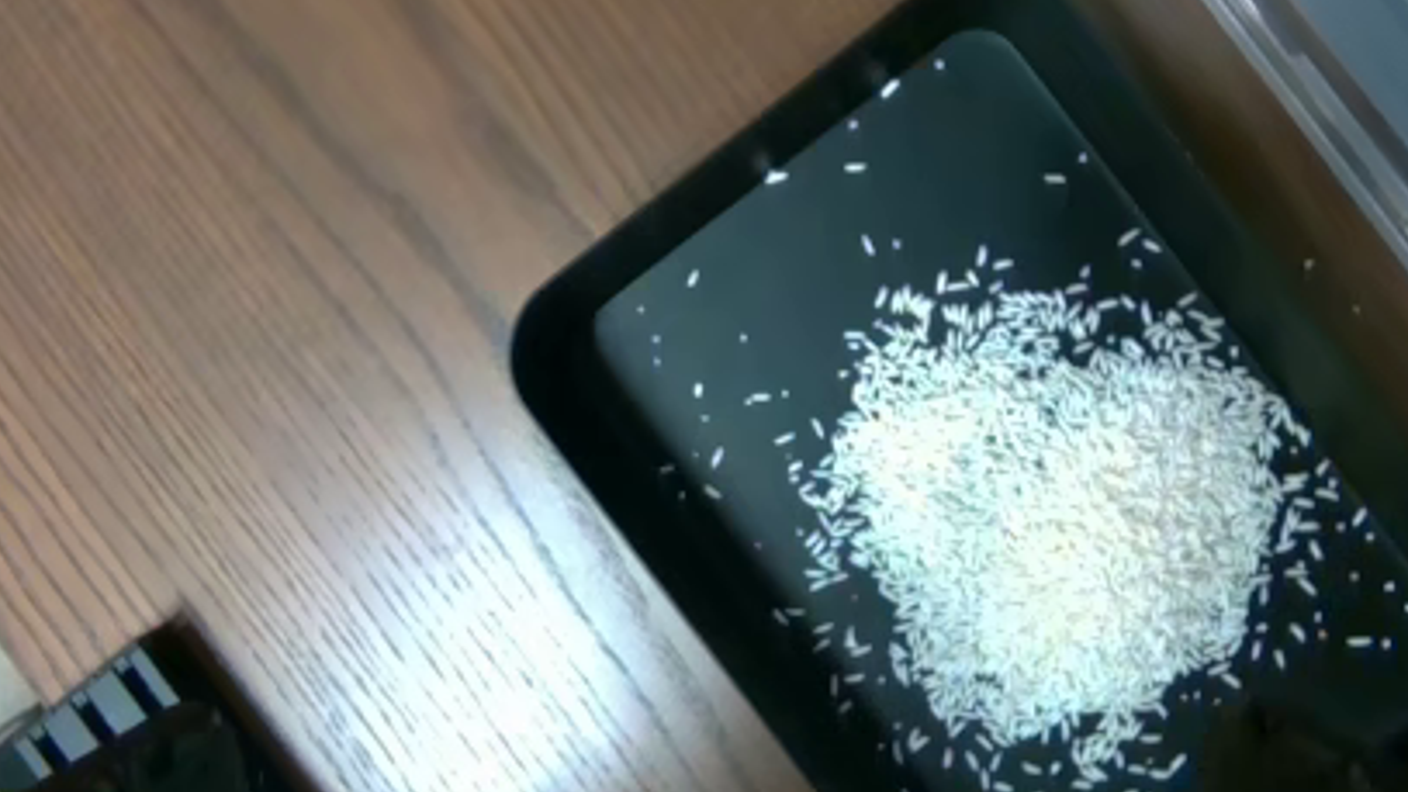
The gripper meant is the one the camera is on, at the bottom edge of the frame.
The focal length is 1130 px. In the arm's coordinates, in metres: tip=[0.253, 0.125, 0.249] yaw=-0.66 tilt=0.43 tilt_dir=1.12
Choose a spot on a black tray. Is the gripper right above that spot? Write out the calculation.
Black tray: pixel (970, 136)
Where the gripper would land: (789, 435)
Error right in the picture ≈ 0.054 m
Error up in the picture ≈ 0.092 m
Picture right, in the arm's axes = (cos(yaw), sin(yaw)) = (cos(-0.66), sin(-0.66)) = (0.790, -0.613)
Picture up, in the arm's axes = (-sin(yaw), cos(yaw)) = (0.613, 0.790)
Move = error right · picture right + error up · picture up = 0.054 · (0.790, -0.613) + 0.092 · (0.613, 0.790) = (0.099, 0.040) m
Goal = tip + move = (0.253, 0.125) + (0.099, 0.040) = (0.352, 0.165) m
Distance to move = √(0.099² + 0.040²) = 0.107 m
Lined up (within 0.02 m)? 0.107 ≥ 0.02, so no
